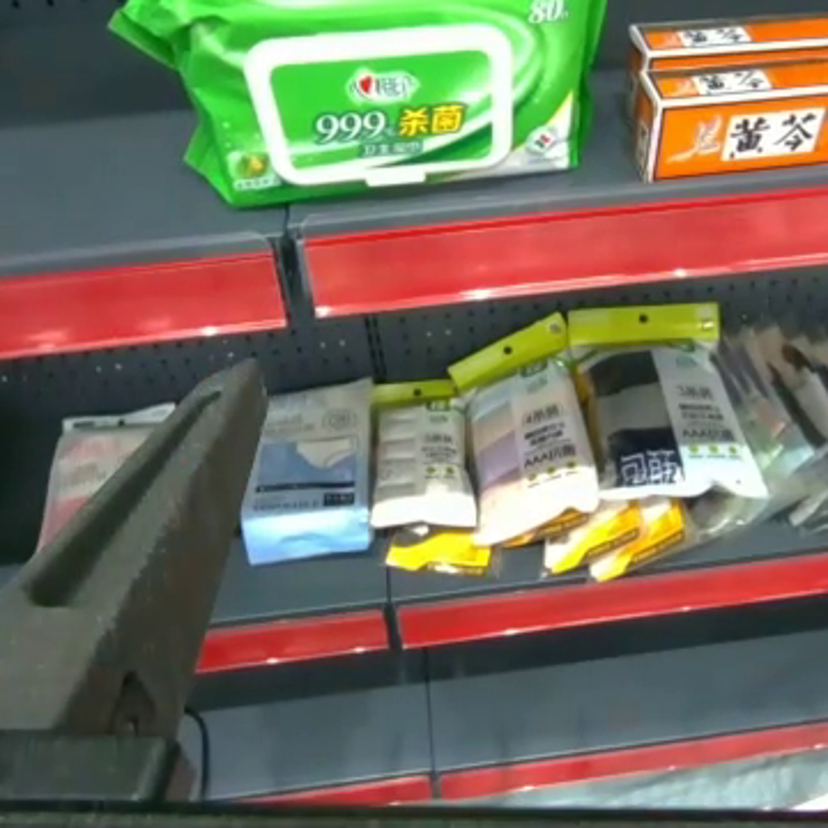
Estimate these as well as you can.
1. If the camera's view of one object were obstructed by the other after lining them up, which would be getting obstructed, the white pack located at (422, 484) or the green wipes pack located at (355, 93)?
the white pack
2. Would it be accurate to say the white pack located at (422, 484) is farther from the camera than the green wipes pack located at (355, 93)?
yes
